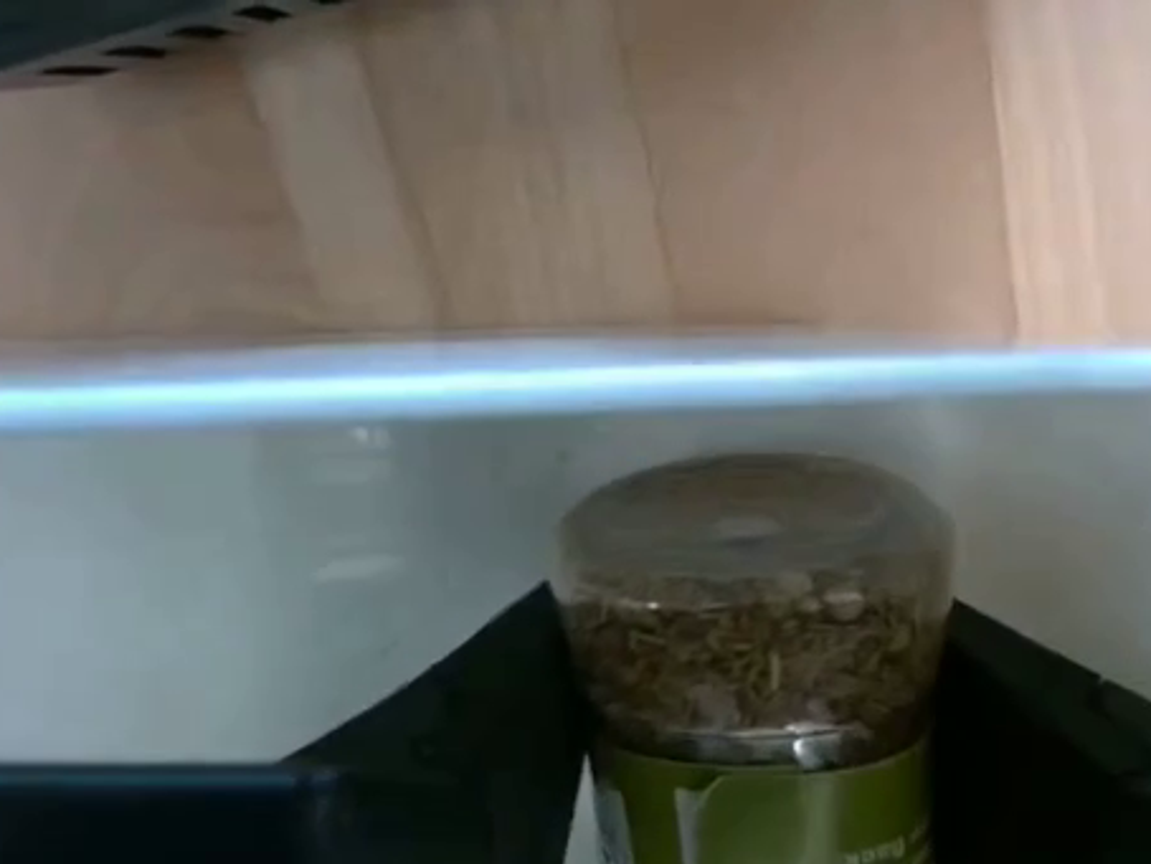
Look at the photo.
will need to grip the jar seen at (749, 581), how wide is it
3.8 cm
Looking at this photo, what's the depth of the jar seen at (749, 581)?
7.4 cm
